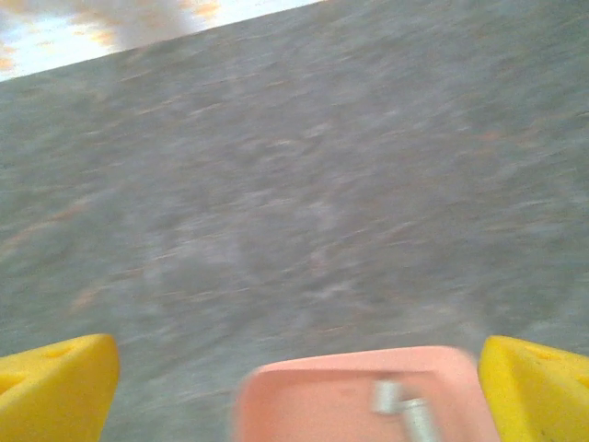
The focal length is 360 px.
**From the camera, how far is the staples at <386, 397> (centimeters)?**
21.2

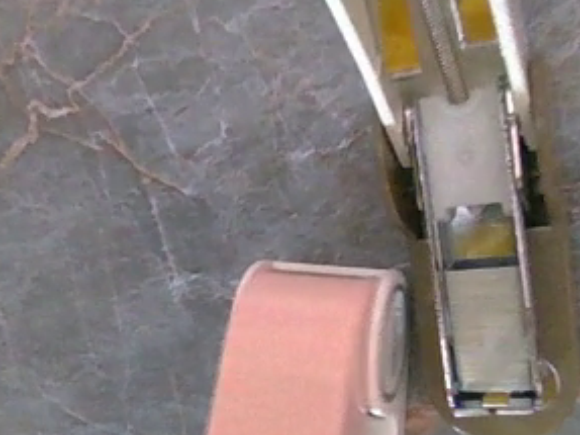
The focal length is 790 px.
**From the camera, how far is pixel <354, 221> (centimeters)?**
15.6

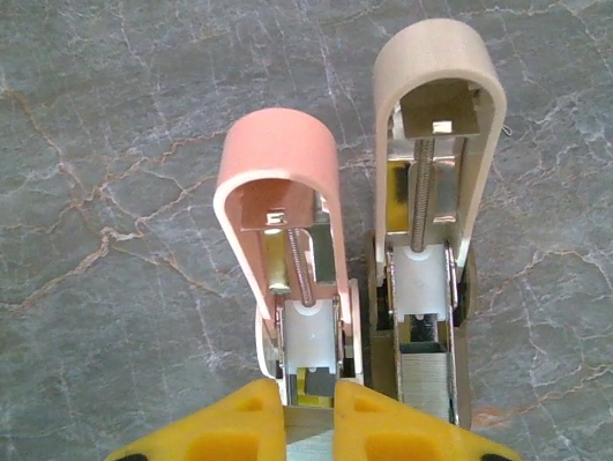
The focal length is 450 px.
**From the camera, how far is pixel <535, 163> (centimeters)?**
13.6

